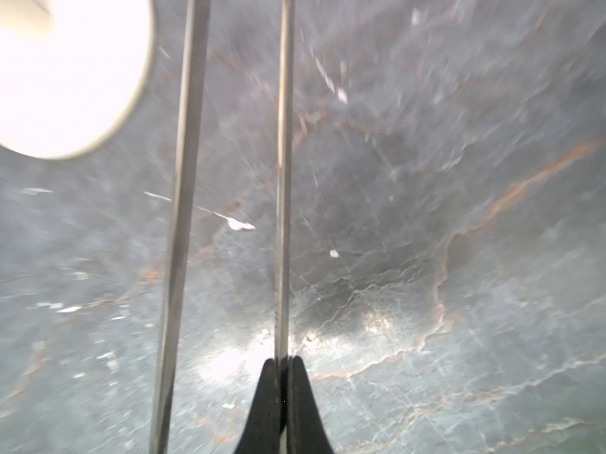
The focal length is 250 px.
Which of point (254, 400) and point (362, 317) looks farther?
point (362, 317)

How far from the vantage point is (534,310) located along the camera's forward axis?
0.136 meters

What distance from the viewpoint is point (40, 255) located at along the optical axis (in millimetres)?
150

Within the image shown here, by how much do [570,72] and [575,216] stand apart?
63mm

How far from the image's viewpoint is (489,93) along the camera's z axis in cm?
13.1

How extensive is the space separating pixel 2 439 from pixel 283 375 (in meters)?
0.207

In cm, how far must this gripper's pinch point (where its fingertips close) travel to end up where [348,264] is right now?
6.3

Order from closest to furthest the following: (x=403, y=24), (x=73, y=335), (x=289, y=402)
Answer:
(x=289, y=402) → (x=403, y=24) → (x=73, y=335)

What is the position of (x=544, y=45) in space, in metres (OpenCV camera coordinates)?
(0.113, -0.080, 0.129)

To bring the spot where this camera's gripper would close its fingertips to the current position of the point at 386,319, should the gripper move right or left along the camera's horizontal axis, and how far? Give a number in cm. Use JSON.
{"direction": "right", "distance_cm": 5.1}

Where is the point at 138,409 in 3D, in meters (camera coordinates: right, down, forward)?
(-0.104, 0.107, 0.153)

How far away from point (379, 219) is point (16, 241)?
0.744 feet

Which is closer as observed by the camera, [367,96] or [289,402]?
[289,402]

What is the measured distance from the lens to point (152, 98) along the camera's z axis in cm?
13.9

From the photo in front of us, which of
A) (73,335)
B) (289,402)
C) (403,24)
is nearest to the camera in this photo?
(289,402)

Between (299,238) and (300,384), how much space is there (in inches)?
2.91

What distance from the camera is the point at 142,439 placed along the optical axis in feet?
0.505

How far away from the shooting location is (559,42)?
129 millimetres

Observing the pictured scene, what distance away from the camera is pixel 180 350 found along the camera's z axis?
0.149 meters

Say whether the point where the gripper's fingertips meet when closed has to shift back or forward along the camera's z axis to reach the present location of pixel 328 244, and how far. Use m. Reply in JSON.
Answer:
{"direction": "forward", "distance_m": 0.045}

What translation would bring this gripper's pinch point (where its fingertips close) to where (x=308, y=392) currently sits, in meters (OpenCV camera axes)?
(0.008, -0.005, -0.020)

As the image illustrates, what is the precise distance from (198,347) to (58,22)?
196mm

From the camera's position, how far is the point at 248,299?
14.4 centimetres

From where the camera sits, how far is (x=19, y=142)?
0.468ft

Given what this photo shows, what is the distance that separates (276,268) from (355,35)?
0.399ft

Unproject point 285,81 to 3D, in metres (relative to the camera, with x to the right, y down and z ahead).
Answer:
(-0.010, -0.073, 0.136)
